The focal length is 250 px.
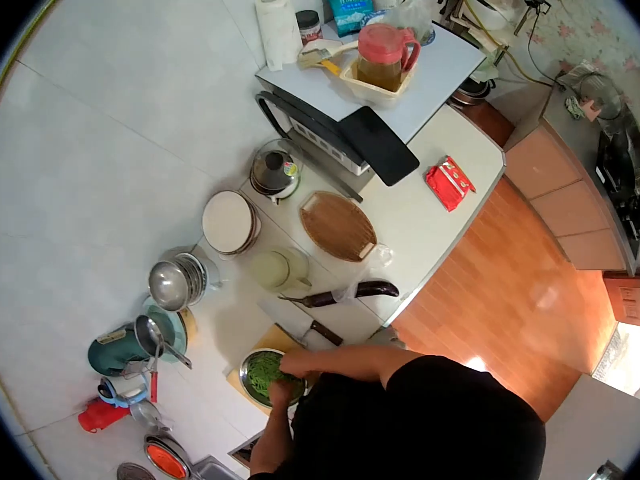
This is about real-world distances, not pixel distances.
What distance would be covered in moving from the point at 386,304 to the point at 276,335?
14.94 inches

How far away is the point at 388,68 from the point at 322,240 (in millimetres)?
541

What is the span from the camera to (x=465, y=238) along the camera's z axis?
1378 mm

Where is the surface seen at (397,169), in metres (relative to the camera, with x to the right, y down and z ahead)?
(0.137, -0.126, 0.413)

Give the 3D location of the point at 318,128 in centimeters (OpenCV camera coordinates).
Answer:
(-0.4, -22.6, 46.6)

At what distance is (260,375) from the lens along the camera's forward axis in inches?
28.86

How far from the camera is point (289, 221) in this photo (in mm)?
805

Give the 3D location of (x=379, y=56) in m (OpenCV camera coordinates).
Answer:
(0.094, -0.304, 0.316)

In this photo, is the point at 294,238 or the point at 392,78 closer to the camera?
the point at 392,78

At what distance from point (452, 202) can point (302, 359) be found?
0.655 meters

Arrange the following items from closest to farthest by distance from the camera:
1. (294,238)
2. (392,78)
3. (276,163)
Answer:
(392,78) → (276,163) → (294,238)

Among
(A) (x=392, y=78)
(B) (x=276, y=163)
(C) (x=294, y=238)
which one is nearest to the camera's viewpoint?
(A) (x=392, y=78)

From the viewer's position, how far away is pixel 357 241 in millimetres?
763

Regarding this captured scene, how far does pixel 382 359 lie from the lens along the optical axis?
0.373 m

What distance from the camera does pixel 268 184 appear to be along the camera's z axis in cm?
82.6

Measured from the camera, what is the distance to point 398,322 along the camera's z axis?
55.73 inches

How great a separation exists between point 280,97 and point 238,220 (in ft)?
2.490

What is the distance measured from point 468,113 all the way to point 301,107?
1.513m

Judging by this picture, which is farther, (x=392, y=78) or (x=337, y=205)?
(x=337, y=205)

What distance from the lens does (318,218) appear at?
2.542 feet

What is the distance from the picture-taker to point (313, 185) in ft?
2.638

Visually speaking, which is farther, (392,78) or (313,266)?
(313,266)

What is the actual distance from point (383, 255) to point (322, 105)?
0.468 metres
